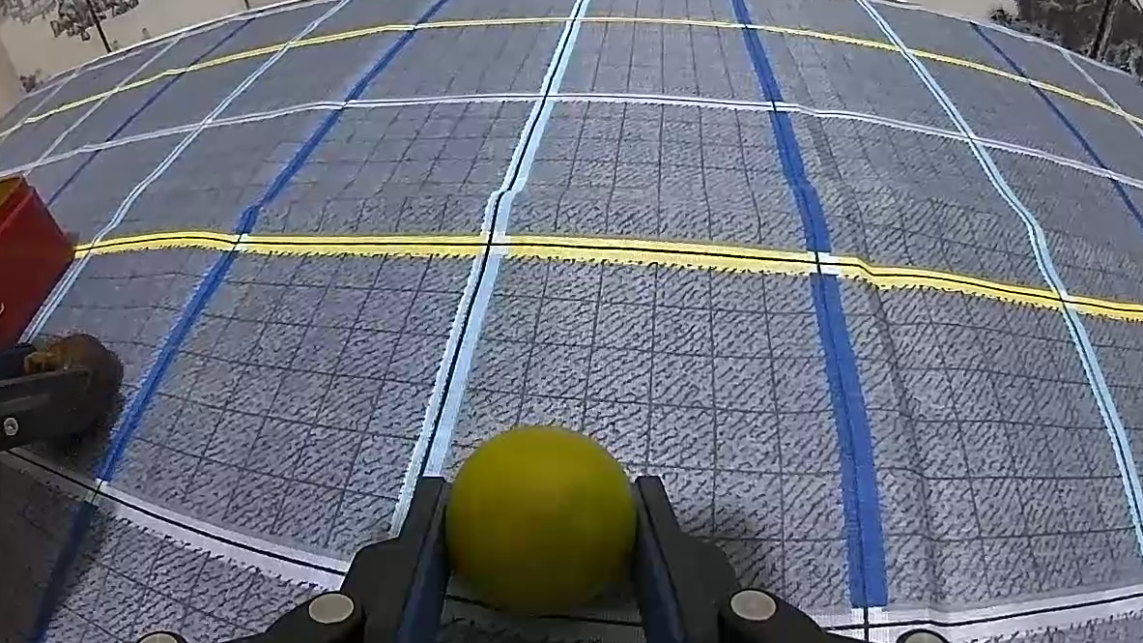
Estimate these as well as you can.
Do you know how wide the yellow-green fruit is? No need to be exact.
~34 mm
